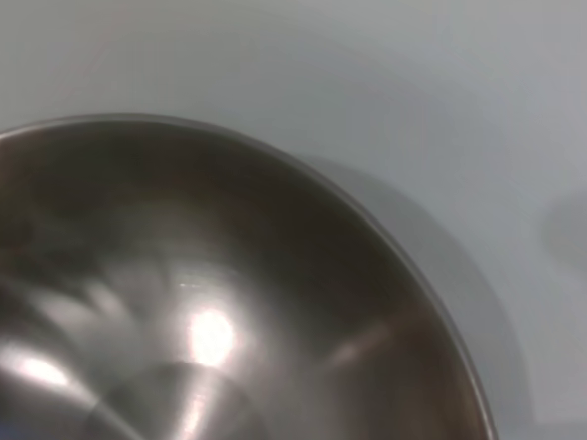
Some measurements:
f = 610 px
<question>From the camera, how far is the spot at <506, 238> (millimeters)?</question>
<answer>259 millimeters</answer>
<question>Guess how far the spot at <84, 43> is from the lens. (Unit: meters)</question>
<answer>0.296 meters</answer>
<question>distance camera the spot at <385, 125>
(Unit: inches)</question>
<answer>10.7 inches</answer>
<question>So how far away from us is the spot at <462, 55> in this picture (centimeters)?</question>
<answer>27.2 centimeters</answer>
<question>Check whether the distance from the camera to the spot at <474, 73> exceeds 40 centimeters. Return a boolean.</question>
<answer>False</answer>
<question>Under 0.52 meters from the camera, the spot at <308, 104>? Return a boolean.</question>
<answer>True</answer>
